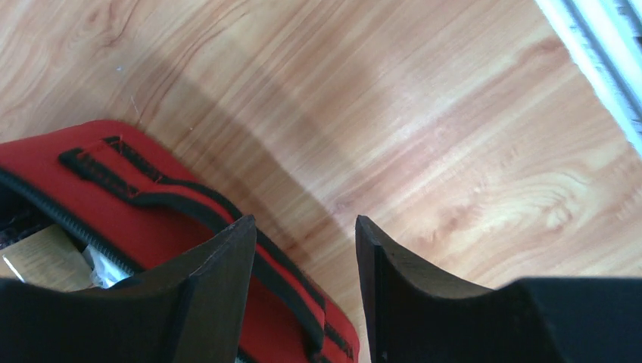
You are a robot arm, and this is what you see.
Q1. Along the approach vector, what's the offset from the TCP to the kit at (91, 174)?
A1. 1.4 cm

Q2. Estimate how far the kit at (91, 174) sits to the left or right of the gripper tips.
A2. 9.6 cm to the left

